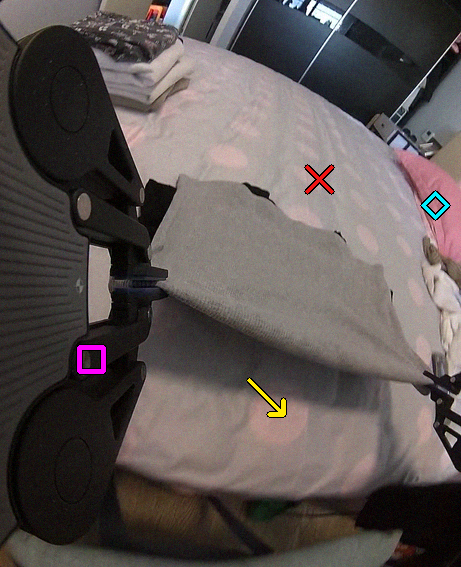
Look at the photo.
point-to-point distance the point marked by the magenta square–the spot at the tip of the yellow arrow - 22.7 centimeters
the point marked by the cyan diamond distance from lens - 80.4 centimeters
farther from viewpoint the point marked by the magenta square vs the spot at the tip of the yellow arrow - The spot at the tip of the yellow arrow
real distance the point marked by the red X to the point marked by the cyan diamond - 74.1 centimeters
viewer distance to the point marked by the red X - 51.5 centimeters
